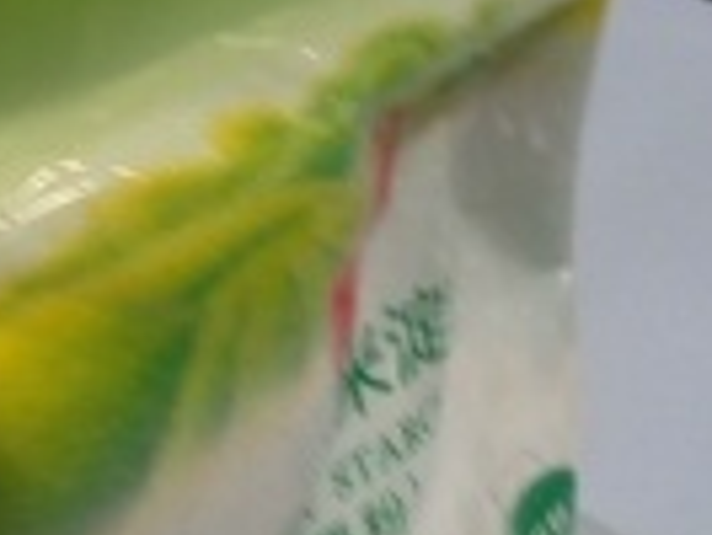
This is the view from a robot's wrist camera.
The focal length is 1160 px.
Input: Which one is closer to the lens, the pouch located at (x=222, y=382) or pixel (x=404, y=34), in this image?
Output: The pouch located at (x=222, y=382).
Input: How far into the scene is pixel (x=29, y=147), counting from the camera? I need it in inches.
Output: 2.8 in.
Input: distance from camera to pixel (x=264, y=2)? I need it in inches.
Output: 4.0 in.
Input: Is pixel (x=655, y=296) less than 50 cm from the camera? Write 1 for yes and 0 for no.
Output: 1
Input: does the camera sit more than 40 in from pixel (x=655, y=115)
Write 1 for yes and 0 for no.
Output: 0
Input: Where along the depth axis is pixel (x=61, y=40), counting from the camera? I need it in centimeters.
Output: 7.4 cm.
